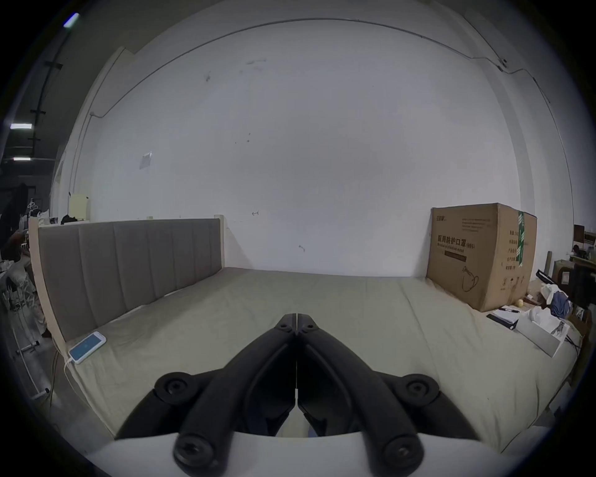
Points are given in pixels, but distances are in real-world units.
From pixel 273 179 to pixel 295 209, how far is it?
0.842ft

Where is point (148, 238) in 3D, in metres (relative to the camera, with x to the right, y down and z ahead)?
(-0.628, -0.003, 0.564)

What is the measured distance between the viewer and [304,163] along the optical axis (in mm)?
1101

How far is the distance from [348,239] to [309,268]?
12.48 inches

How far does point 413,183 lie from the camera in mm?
1015

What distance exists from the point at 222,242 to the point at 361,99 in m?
1.486

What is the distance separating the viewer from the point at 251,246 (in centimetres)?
120.8

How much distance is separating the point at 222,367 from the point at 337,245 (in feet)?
3.128

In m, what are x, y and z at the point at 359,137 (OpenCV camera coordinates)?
(0.418, -0.694, 1.031)

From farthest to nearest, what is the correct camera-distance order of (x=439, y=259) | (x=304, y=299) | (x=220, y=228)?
1. (x=220, y=228)
2. (x=439, y=259)
3. (x=304, y=299)

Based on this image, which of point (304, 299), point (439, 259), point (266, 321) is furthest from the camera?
point (439, 259)

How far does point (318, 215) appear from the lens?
112.6 centimetres

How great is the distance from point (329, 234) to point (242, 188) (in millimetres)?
678

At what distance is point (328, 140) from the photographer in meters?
1.062

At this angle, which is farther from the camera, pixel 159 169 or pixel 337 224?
pixel 159 169

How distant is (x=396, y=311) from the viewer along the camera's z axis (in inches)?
23.92

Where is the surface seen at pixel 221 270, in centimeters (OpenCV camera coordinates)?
(-54.4, 21.7, 116.2)

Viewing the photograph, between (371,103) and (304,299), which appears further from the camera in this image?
(371,103)

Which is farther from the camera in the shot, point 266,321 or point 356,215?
point 356,215

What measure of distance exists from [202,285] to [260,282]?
32.3cm

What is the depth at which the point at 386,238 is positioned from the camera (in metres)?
1.083

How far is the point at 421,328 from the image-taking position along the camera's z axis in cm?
46.5

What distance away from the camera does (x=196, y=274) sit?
2.931 ft
